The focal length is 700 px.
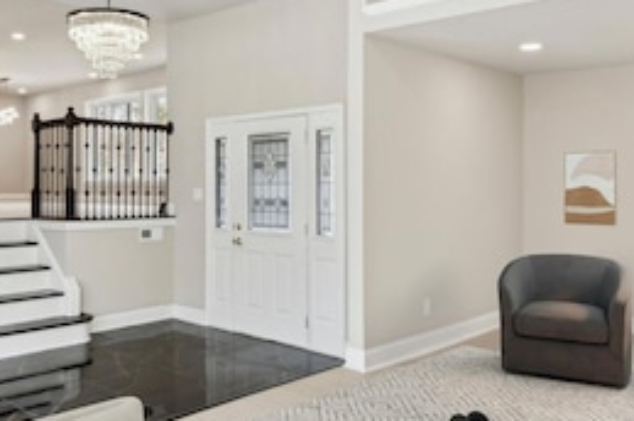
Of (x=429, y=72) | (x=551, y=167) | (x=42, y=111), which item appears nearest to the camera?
(x=429, y=72)

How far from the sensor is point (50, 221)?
22.4 ft

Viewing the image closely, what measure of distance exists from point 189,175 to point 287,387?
2972 mm

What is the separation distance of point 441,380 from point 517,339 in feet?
2.19

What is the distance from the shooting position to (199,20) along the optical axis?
7.18 metres

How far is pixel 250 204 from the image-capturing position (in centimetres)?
666

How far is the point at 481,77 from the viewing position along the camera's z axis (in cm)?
691

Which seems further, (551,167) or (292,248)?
(551,167)

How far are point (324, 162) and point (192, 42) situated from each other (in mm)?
2244

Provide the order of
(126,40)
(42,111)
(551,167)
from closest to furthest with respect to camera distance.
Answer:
(126,40)
(551,167)
(42,111)

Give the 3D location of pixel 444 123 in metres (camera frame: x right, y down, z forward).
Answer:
(1.10, -0.78, 6.41)

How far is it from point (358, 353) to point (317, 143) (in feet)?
5.99

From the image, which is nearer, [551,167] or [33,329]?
[33,329]

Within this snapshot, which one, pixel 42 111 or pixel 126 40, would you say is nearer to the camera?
pixel 126 40

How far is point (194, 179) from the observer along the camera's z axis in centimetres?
721

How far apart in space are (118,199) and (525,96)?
15.2ft

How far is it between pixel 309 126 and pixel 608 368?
2.94 metres

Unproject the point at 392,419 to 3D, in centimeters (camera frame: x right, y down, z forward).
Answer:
(44, 129, 440)

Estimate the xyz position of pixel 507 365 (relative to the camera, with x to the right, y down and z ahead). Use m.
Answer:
(1.42, 1.18, 5.53)

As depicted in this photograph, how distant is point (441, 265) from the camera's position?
6.45m

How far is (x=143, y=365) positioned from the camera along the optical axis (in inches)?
217

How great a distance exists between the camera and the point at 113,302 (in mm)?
6967

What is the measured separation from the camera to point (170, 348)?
6100 mm
